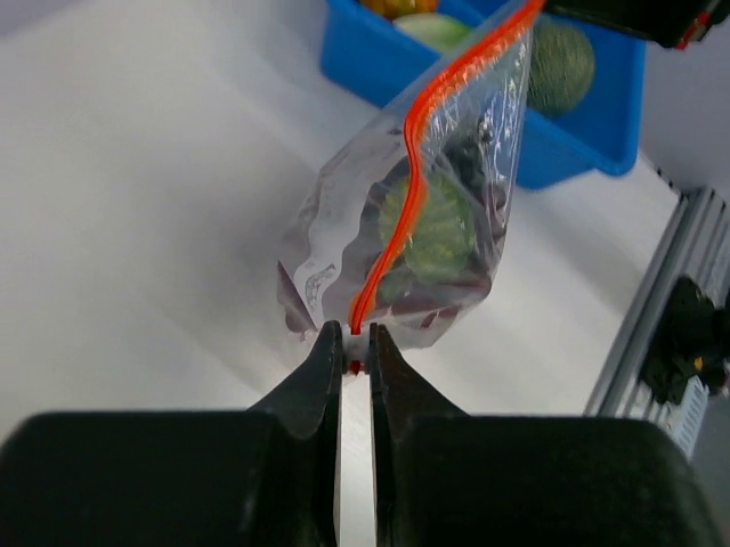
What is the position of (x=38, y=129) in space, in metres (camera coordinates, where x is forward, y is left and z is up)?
(0.398, 0.297, 0.134)

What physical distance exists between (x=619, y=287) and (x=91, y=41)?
698 mm

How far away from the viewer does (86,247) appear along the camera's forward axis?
1.266 ft

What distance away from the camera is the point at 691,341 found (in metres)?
0.585

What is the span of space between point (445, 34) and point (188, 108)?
28.8cm

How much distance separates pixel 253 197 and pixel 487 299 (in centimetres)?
28.9

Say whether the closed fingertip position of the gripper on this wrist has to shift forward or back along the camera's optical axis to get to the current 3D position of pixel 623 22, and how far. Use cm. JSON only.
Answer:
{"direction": "forward", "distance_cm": 10.6}

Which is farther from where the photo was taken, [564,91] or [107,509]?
[564,91]

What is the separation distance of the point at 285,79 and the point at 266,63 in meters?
0.028

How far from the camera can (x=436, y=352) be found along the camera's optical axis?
483 millimetres

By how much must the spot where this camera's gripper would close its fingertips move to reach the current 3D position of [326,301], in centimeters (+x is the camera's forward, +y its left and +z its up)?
(3.4, 1.4, 1.0)

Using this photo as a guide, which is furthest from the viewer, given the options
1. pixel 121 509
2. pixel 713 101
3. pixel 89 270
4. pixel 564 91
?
pixel 713 101

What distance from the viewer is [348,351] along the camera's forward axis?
0.137m

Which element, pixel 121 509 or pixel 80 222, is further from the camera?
pixel 80 222

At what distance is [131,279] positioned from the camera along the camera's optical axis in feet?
1.288

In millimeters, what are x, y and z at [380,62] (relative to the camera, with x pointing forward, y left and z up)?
(450, -14, 220)

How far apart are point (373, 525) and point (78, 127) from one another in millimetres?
463

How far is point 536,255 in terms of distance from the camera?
57.4 cm

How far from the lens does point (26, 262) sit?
1.203ft

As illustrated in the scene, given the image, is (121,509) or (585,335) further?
(585,335)

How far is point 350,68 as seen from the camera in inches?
18.96

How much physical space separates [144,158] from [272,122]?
0.138m

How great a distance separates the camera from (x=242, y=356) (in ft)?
1.340

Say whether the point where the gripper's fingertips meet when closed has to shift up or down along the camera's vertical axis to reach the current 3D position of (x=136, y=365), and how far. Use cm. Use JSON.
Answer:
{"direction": "down", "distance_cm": 5.5}

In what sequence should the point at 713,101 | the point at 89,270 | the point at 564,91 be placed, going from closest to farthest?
the point at 89,270
the point at 564,91
the point at 713,101

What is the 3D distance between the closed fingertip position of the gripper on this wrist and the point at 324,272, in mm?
46

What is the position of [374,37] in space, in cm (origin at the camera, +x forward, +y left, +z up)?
(41.6, -0.8, 22.7)
